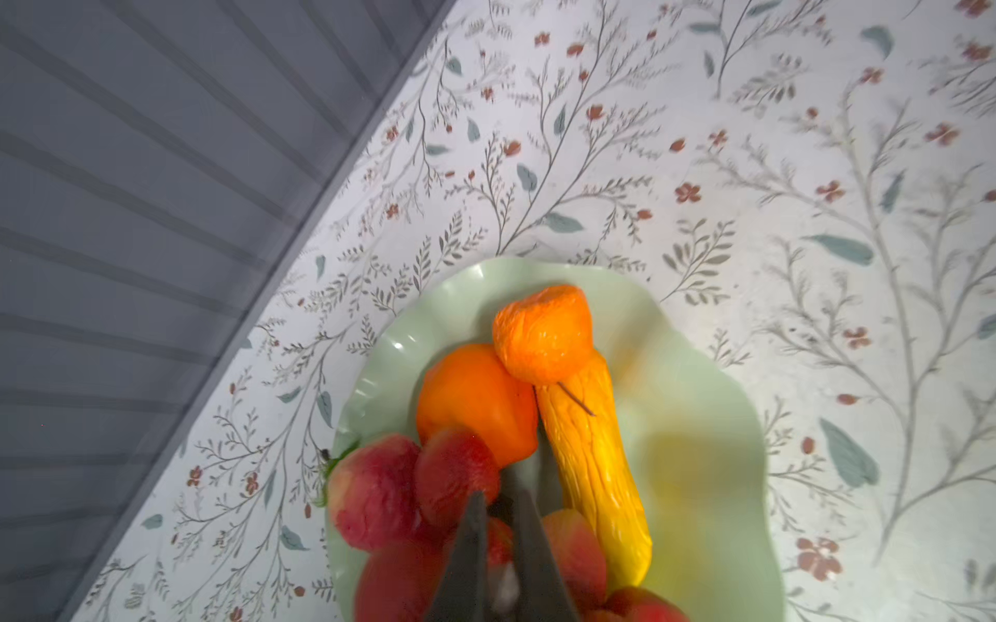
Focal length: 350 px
- In top-left-origin pixel coordinates, would checking whether the y of the wrinkled yellow-orange gourd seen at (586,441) is below the y of the orange seen at (541,331) numerically return true?
= no
- To keep the part of the fruit bowl seen at (690,426) in the shot while discarding one half, left or right, which half goes?
= left
- Is the fruit bowl seen at (690,426) neither right of the centre nor in the exact middle of the photo?
= no
